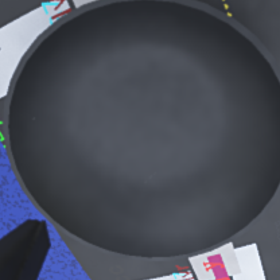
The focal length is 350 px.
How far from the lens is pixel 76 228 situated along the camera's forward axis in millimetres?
182

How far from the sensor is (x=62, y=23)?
13.2cm

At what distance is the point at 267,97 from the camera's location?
148 mm

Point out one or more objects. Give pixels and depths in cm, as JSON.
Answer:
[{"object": "bowl", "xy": [150, 127], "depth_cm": 18.0}]

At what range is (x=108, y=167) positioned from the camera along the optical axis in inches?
7.60
